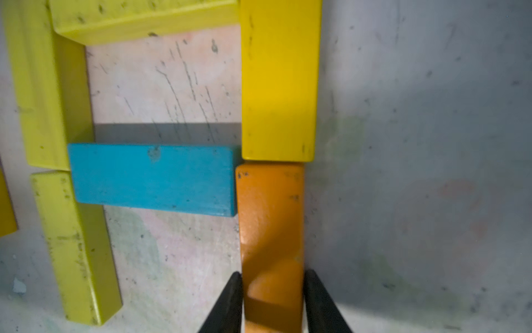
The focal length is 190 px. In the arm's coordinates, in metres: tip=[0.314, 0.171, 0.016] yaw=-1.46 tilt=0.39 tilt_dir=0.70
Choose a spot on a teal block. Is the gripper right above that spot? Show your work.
Teal block: at (174, 178)
Where the gripper would land: (269, 279)
Gap right in the image ~ -0.044 m
Gap up in the image ~ 0.047 m
Image right, in the arm's axes = (cos(yaw), sin(yaw)) = (cos(-1.46), sin(-1.46)) = (0.111, -0.994)
Image up, in the arm's axes = (-sin(yaw), cos(yaw)) = (0.994, 0.111)
Move = gap right * image right + gap up * image up = -0.044 * (0.111, -0.994) + 0.047 * (0.994, 0.111) = (0.042, 0.049) m
Goal = tip + move = (0.314, 0.171) + (0.042, 0.049) = (0.356, 0.220) m
Distance to move = sqrt(0.042**2 + 0.049**2) = 0.065 m
Lined up (within 0.02 m)? 0.065 >= 0.02, so no
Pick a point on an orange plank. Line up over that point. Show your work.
Orange plank: at (270, 184)
Where the gripper would land: (269, 279)
Gap right in the image ~ 0.002 m
Gap up in the image ~ 0.047 m
Image right, in the arm's axes = (cos(yaw), sin(yaw)) = (cos(-1.46), sin(-1.46)) = (0.111, -0.994)
Image up, in the arm's axes = (-sin(yaw), cos(yaw)) = (0.994, 0.111)
Move = gap right * image right + gap up * image up = 0.002 * (0.111, -0.994) + 0.047 * (0.994, 0.111) = (0.047, 0.003) m
Goal = tip + move = (0.314, 0.171) + (0.047, 0.003) = (0.361, 0.174) m
Distance to move = sqrt(0.047**2 + 0.003**2) = 0.047 m
Lined up already (within 0.02 m)? 0.047 >= 0.02, so no
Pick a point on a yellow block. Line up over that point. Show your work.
Yellow block: at (74, 228)
Where the gripper would land: (269, 279)
Gap right in the image ~ -0.114 m
Gap up in the image ~ 0.018 m
Image right, in the arm's axes = (cos(yaw), sin(yaw)) = (cos(-1.46), sin(-1.46)) = (0.111, -0.994)
Image up, in the arm's axes = (-sin(yaw), cos(yaw)) = (0.994, 0.111)
Move = gap right * image right + gap up * image up = -0.114 * (0.111, -0.994) + 0.018 * (0.994, 0.111) = (0.005, 0.115) m
Goal = tip + move = (0.314, 0.171) + (0.005, 0.115) = (0.319, 0.286) m
Distance to move = sqrt(0.005**2 + 0.115**2) = 0.115 m
Lined up already (within 0.02 m)? 0.115 >= 0.02, so no
